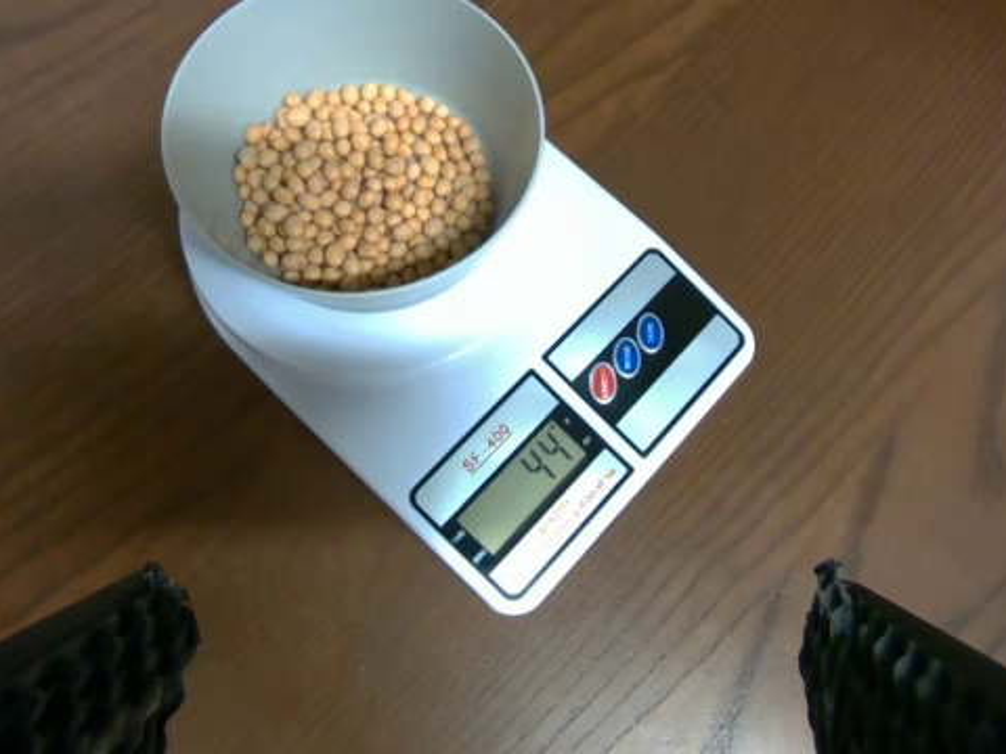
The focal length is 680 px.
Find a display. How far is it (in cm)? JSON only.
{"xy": [548, 459], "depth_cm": 25.6}
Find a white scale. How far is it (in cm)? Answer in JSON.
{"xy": [506, 398], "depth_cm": 25.8}
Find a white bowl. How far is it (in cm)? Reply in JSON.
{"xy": [281, 45], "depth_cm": 23.8}
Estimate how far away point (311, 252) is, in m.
0.236
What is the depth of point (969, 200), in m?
0.325
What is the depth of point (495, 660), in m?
0.252
